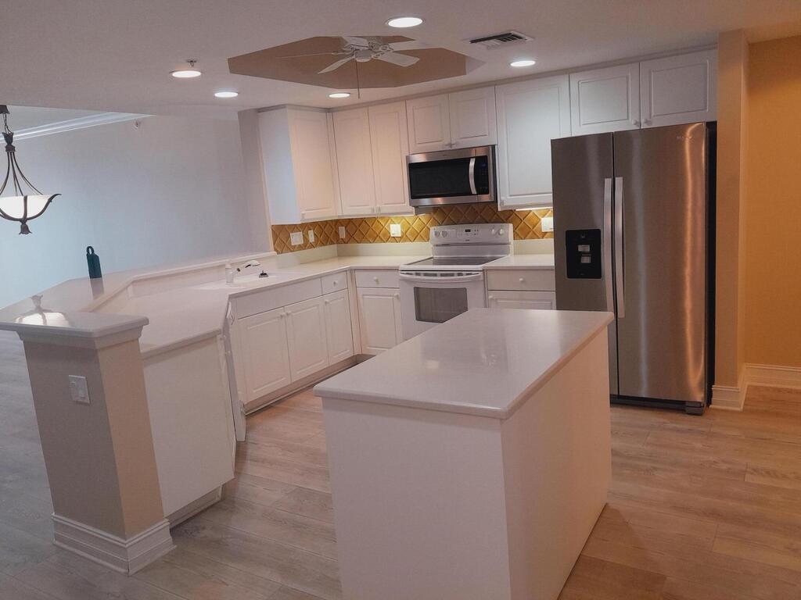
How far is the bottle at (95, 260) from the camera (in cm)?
443.5
